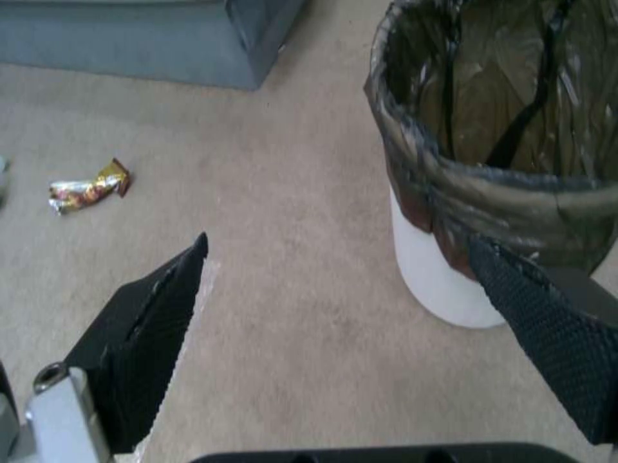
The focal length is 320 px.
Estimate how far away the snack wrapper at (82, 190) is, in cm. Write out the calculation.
Physical size ≈ 19.6 cm
Endpoints: (49, 204), (129, 172)
Size in pixels = √((129 − 49)² + (204 − 172)²) = 86 px
Depth = focal length × physical size ÷ size in pixels = 320 × 19.6 ÷ 86 = 72.9 cm
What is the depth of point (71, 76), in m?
0.98
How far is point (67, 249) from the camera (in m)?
0.68
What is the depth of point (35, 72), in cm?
104.7
